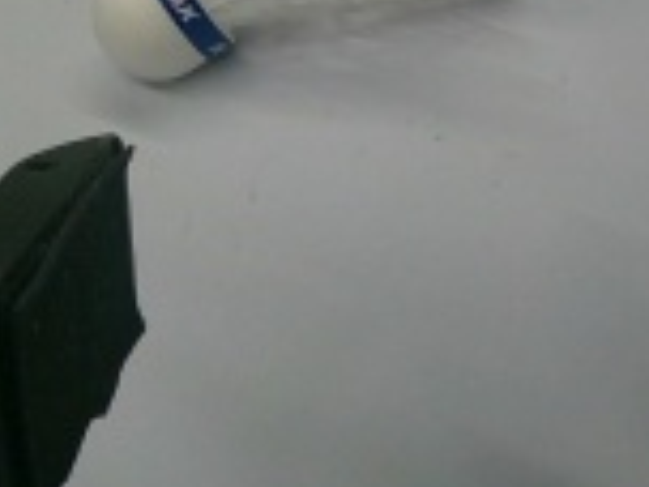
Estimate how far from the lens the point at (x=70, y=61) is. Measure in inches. Approx. 7.9 in
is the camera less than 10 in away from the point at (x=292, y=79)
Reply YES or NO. YES
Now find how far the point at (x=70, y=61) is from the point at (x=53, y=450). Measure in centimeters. Approx. 13.9 cm
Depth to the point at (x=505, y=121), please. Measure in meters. Approx. 0.168 m
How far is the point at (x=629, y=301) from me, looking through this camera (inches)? Approx. 5.6 in
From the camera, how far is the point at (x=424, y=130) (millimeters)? Approx. 170 mm
